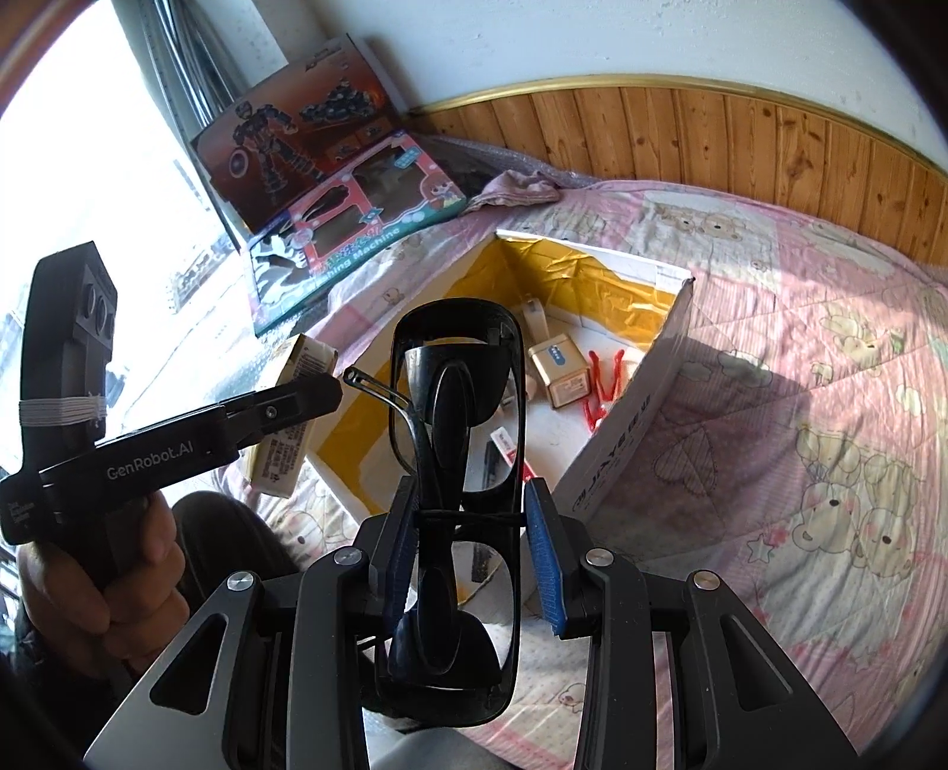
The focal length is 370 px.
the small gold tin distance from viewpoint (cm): 34
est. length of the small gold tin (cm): 6
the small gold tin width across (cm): 5
